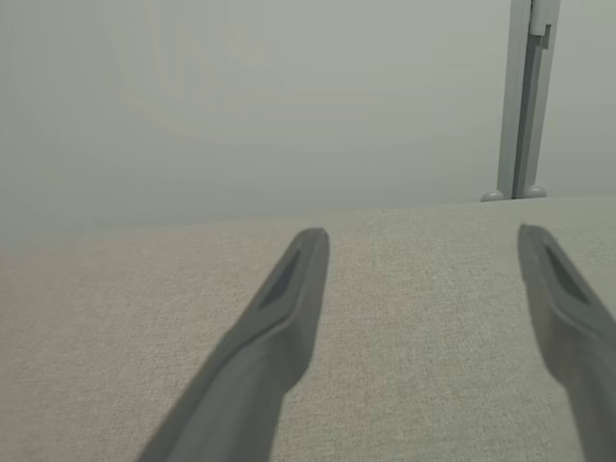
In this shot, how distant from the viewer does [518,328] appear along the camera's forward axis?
0.279 m

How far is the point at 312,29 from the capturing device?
617 mm

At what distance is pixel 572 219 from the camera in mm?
392

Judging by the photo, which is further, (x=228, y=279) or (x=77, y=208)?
(x=77, y=208)

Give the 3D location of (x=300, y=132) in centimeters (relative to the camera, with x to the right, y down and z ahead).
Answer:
(-1.1, -13.9, 69.2)

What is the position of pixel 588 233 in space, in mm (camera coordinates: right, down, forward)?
(231, 6, 365)

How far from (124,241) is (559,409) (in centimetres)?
37.8

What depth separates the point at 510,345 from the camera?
0.269 meters

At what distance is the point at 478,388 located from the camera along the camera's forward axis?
0.249m

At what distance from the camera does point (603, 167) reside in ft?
2.297

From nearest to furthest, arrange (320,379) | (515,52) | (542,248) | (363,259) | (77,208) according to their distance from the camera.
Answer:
(542,248) → (320,379) → (363,259) → (515,52) → (77,208)

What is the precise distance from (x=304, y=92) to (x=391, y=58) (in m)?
0.128

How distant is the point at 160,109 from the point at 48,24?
155 millimetres

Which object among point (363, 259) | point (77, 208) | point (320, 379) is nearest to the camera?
point (320, 379)

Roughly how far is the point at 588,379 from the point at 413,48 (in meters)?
0.624

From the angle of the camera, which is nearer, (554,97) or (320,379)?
(320,379)

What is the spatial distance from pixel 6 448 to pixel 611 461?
0.295m

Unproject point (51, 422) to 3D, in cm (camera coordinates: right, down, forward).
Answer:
(-12.6, 9.6, 28.8)

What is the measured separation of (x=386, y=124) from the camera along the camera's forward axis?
0.680m

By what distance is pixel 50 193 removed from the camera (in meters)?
0.756

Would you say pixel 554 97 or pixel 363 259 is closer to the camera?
pixel 363 259

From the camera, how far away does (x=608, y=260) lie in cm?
32.5

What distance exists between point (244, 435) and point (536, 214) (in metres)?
0.398
